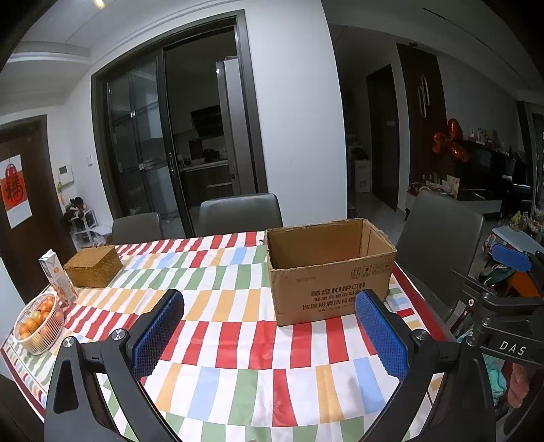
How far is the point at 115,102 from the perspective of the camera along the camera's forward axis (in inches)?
49.69

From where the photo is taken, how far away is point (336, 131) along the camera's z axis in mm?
1294

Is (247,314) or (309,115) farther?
(309,115)

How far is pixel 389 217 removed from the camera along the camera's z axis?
96.10 inches

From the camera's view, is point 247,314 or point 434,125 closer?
point 247,314

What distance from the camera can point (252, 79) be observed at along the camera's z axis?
1.15 metres

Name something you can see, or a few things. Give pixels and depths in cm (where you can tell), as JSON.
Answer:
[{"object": "striped cloth", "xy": [221, 292], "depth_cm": 50.6}, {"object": "drink carton", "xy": [58, 279]}, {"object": "woven lidded basket", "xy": [94, 266], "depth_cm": 51.3}, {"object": "open brown cardboard box", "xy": [332, 272], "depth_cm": 32.7}]

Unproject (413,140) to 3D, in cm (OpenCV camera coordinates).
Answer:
(170.4, -106.9, 186.8)

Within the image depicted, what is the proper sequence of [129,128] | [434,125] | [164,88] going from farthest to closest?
[434,125]
[129,128]
[164,88]

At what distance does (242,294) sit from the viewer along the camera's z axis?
49.4 centimetres

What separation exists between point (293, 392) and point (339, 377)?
7.9 centimetres

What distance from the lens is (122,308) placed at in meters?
0.46

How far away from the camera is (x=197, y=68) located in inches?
96.54

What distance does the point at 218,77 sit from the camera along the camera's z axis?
4.444 ft

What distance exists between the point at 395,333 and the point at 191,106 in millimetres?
3927

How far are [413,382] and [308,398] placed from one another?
0.29 m

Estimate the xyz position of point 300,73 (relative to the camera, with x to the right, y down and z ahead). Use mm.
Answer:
(212, -1079, 1118)

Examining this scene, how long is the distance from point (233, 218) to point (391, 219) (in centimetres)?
229.5
